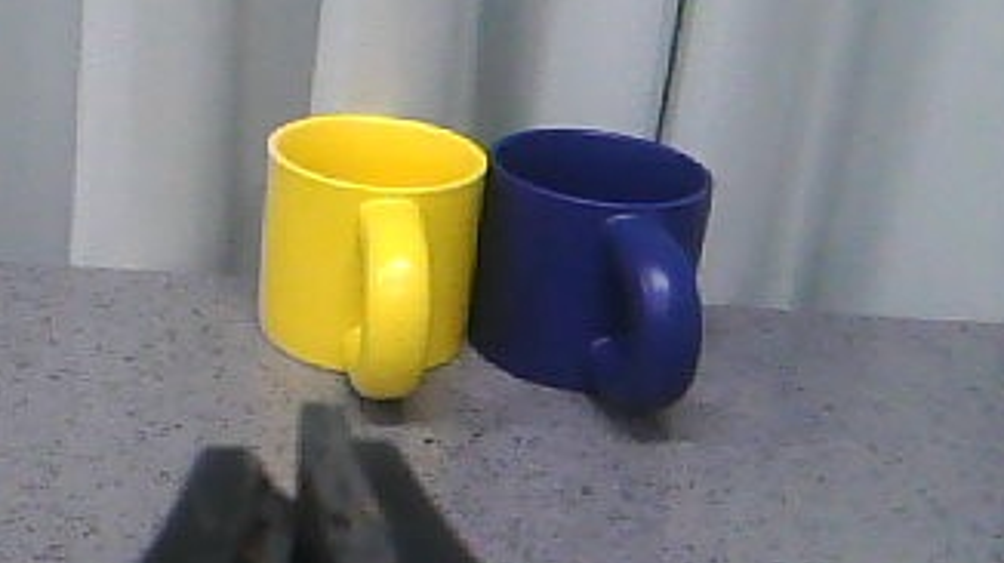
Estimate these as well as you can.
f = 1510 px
Prompt: Suppose a light puff of air blows the yellow mug @ (371, 192) slightly toward the camera's right. Do the yellow mug @ (371, 192) and the dark blue mug @ (589, 229) end up closer together or further apart?
Response: Closer together.

Prompt: If x runs from the photo's left edge rightward, is the yellow mug @ (371, 192)'s x minus the dark blue mug @ (589, 229)'s x negative?
Response: Yes.

